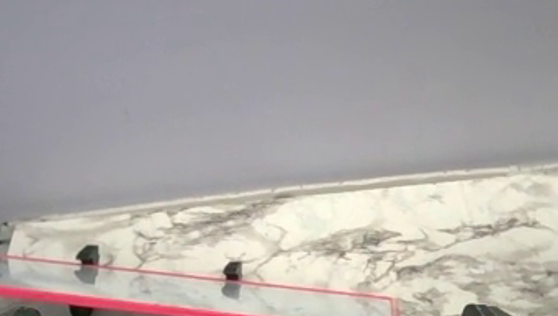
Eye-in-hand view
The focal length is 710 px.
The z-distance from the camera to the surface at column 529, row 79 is 724 mm.
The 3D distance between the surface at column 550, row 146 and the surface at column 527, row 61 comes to 125 mm.
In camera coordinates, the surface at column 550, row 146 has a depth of 783 mm.
